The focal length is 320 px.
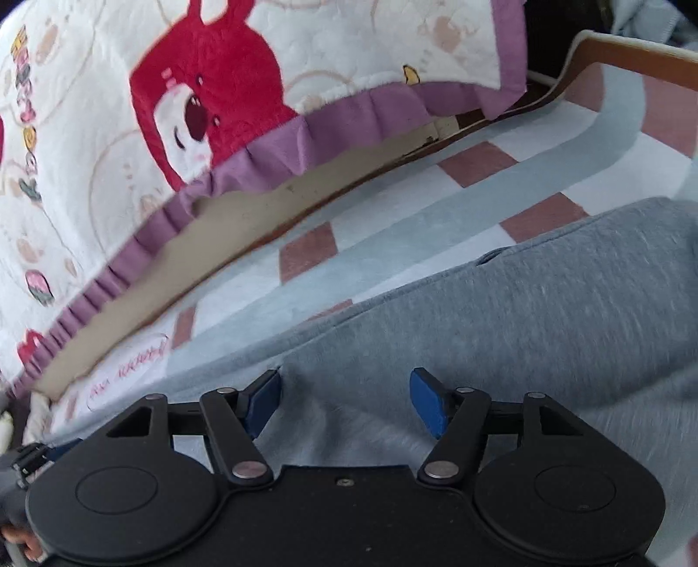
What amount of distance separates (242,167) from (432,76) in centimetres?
22.7

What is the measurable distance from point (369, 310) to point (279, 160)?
14.5 cm

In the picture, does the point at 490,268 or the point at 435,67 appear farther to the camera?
the point at 435,67

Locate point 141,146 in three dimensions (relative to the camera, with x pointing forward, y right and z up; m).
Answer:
(0.285, -0.227, 0.176)

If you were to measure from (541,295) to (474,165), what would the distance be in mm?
203

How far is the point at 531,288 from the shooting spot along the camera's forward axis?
15.1 cm

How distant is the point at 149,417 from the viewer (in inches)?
3.05

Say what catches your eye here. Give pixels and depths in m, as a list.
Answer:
- checked mat (480, 192): 0.266 m
- grey garment (501, 314): 0.155 m

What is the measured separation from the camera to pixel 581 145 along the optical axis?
0.766 feet

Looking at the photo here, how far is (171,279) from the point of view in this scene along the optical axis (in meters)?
0.420

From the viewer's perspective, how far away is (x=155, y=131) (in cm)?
27.1

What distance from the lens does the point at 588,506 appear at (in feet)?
0.123

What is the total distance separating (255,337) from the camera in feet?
0.973

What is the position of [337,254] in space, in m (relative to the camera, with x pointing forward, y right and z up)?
(0.311, -0.007, 0.046)

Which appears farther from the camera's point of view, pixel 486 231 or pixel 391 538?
pixel 486 231

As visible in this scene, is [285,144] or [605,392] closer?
[605,392]

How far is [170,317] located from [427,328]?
0.386m

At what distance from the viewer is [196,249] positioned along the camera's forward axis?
1.303 ft
